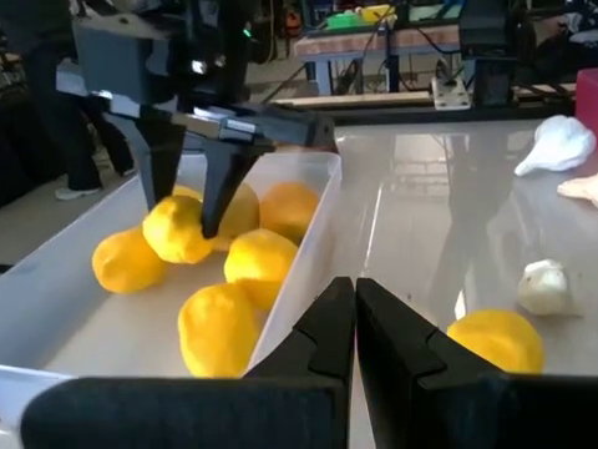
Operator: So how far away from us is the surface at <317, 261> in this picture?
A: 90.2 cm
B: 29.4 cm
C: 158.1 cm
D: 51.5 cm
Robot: B
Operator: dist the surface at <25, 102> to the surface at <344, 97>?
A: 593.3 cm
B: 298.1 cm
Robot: B
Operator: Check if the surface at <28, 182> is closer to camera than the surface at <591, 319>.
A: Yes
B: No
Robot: B
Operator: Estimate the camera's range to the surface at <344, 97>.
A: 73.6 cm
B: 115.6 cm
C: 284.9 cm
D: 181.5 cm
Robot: A
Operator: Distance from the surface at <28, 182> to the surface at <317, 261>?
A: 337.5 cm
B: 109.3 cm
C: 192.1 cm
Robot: A
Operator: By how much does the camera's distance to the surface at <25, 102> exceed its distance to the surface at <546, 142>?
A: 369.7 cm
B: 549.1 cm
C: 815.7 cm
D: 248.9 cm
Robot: D
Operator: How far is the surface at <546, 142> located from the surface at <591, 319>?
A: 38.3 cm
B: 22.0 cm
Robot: B
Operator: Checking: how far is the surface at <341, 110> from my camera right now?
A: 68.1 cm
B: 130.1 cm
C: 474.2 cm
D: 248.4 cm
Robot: A
